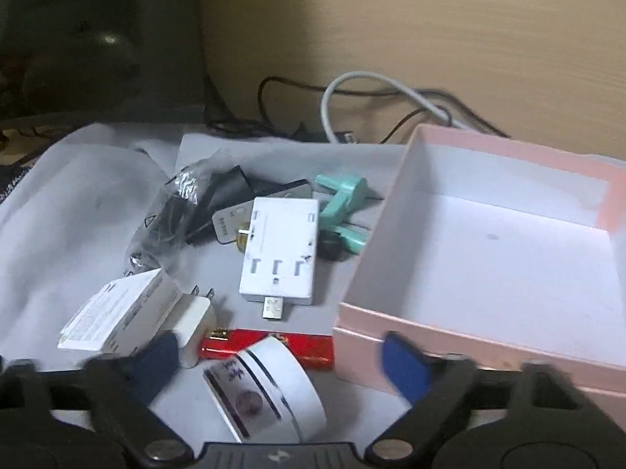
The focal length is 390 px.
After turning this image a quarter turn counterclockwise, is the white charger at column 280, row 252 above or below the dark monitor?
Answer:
above
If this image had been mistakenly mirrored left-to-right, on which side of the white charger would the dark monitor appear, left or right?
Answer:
right
